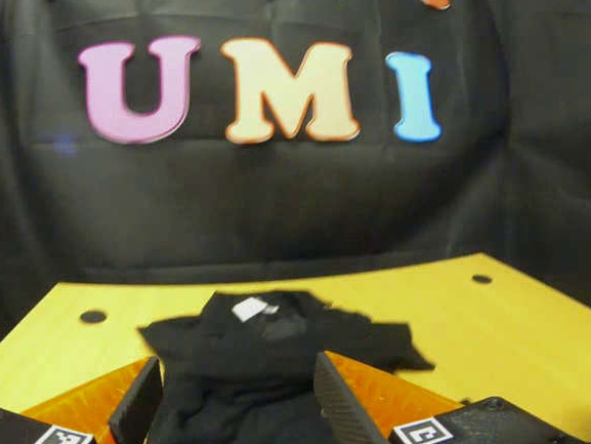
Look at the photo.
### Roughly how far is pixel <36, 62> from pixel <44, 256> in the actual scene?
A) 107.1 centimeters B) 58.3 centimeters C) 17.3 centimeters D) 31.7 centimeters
B)

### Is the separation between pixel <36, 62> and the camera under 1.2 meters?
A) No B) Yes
B)

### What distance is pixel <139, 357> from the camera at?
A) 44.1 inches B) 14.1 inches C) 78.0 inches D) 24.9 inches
B)

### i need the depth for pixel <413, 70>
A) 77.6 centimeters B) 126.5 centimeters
A)

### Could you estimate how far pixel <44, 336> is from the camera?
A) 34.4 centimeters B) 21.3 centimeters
A)

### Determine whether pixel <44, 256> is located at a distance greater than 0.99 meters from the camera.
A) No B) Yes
A)

